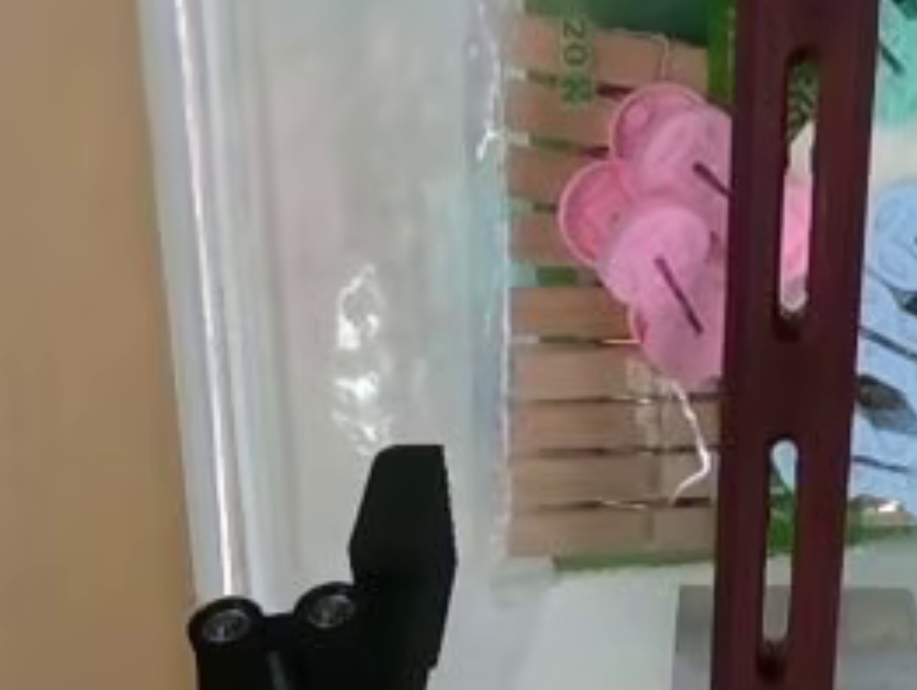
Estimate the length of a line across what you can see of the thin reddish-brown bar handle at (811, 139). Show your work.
Actual size ≈ 1.6 cm
Edge pixels: (737, 135), (866, 143)
Apparent size = sqrt((866 - 737)^2 + (143 - 135)^2) = 129 px
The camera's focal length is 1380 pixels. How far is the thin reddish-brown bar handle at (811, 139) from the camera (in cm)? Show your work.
Distance from the camera = focal length * actual size / apparent size = 1380 * 1.6 / 129 = 17.1 cm
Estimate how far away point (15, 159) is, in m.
0.41
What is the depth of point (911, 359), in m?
0.31
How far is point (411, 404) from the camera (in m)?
0.35
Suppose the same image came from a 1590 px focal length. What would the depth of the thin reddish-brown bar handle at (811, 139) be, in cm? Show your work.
Distance from the camera = focal length * actual size / apparent size = 1590 * 1.6 / 129 = 19.7 cm
